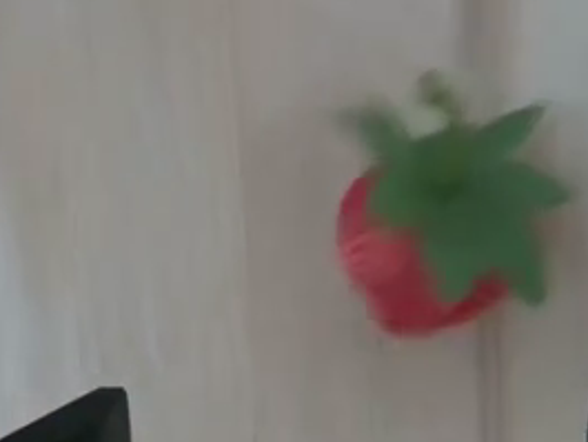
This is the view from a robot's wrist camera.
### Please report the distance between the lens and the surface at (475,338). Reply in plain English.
The camera is separated from the surface at (475,338) by 13.4 cm.

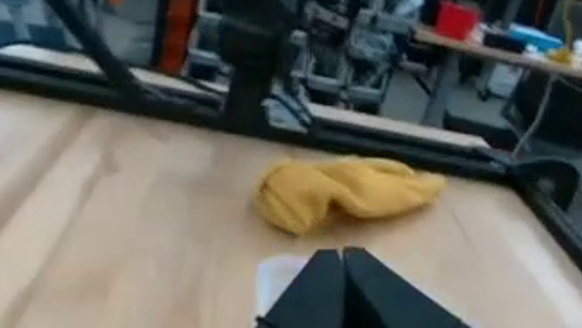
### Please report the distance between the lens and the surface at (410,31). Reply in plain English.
The camera is separated from the surface at (410,31) by 222.1 cm.

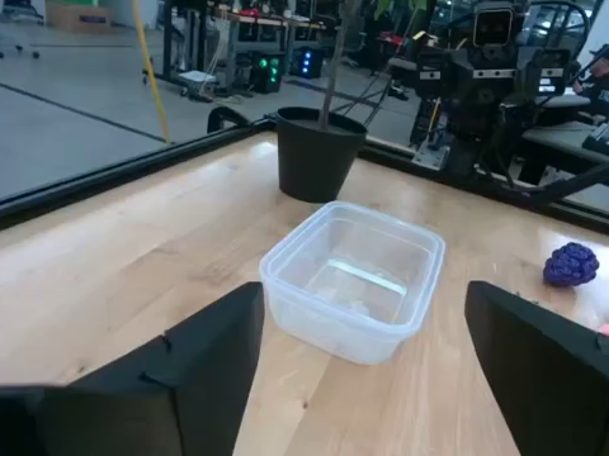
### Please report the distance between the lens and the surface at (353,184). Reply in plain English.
The camera is separated from the surface at (353,184) by 62.7 cm.

